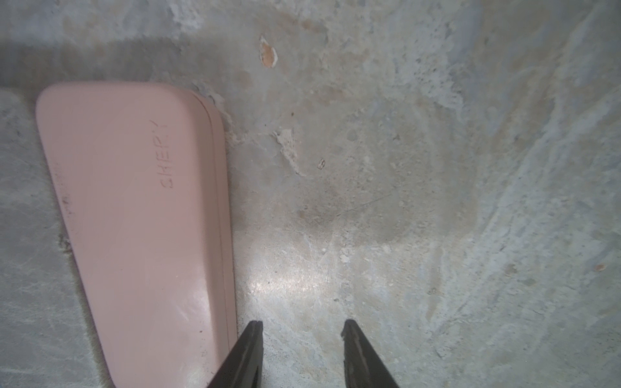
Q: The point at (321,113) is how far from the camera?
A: Maybe 109 millimeters.
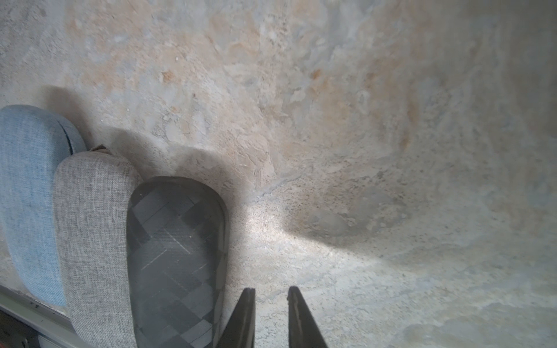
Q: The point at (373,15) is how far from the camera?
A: Maybe 91 millimeters.
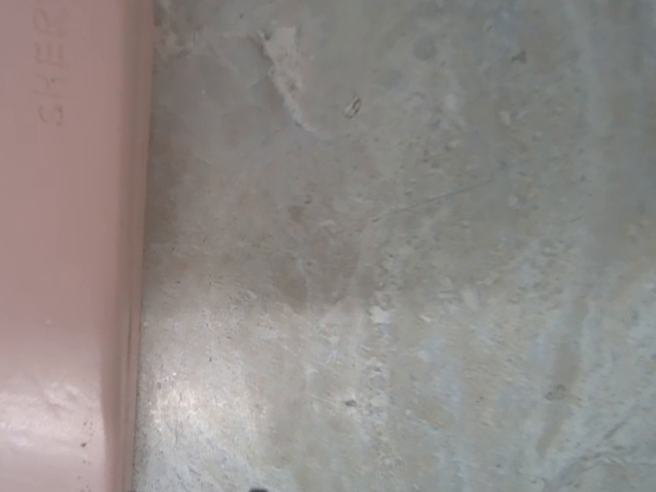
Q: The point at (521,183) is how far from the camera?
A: Maybe 135 millimeters.
